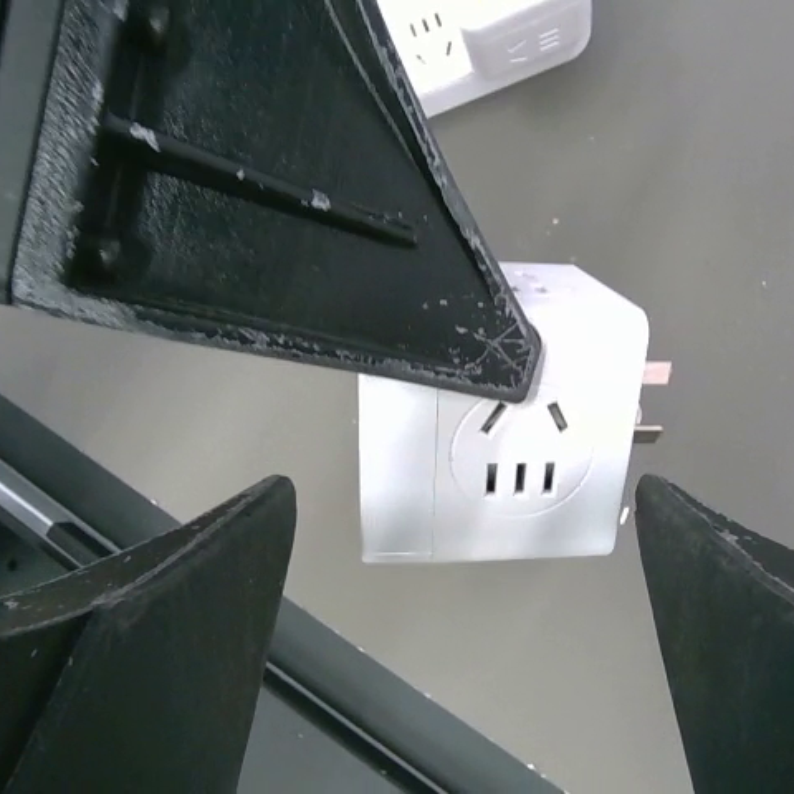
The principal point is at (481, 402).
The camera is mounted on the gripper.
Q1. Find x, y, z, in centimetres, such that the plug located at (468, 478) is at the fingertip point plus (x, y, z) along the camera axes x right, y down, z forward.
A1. (0.1, -0.4, -1.3)

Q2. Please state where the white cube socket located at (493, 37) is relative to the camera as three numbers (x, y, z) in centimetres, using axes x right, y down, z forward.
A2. (0.5, -14.7, 25.9)

